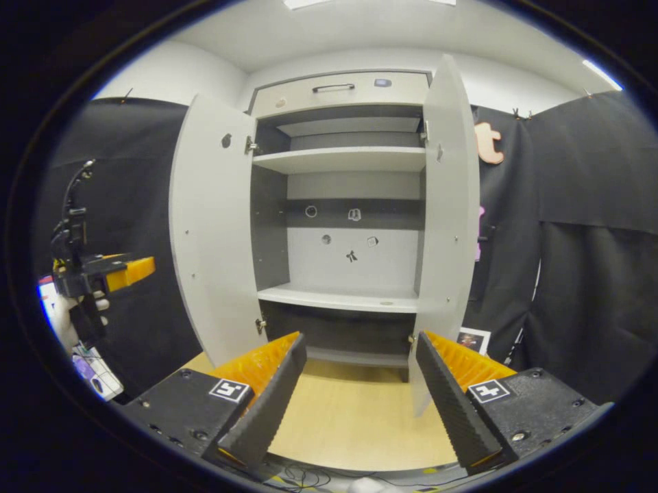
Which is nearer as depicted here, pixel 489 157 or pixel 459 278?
pixel 459 278

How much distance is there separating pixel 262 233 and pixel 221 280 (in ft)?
0.538

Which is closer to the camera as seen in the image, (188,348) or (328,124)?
(328,124)

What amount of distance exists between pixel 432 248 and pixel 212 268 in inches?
14.15

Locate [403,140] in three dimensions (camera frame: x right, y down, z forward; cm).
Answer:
(17.5, -30.4, 46.1)

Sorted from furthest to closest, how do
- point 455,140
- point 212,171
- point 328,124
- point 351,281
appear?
point 351,281 → point 328,124 → point 212,171 → point 455,140

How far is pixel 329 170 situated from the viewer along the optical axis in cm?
50.3

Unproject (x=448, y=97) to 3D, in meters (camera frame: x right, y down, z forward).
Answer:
(0.126, -0.196, 0.164)

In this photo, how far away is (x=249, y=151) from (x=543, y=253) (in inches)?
38.20

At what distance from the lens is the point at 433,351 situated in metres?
0.101

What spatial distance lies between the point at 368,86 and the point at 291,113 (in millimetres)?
161

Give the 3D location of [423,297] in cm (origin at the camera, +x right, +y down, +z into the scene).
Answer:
(16.2, 10.1, 34.1)

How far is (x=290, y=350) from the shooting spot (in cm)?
11.7

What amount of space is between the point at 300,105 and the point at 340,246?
1.333 feet

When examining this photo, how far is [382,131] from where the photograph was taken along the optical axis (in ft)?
1.519

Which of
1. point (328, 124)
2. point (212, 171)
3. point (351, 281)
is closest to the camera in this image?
point (212, 171)

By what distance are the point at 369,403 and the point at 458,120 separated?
60.4 centimetres

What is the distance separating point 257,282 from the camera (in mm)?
463

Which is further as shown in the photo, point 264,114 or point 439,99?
point 264,114

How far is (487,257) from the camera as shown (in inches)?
23.72

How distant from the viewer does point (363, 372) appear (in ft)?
1.611

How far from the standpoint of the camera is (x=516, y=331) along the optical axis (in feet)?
1.988

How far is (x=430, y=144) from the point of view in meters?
0.286
